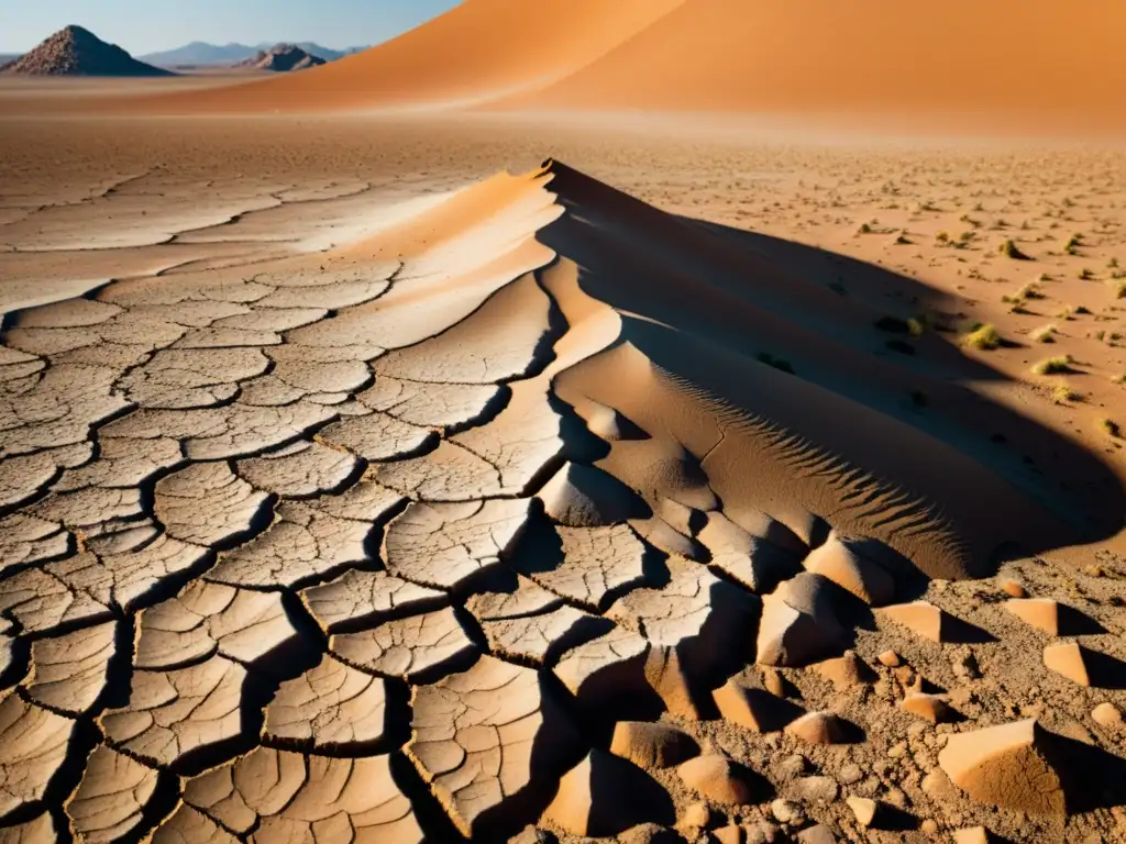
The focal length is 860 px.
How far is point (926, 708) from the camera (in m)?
1.998
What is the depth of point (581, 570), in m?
2.439
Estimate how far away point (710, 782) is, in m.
1.804
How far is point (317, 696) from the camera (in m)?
1.927
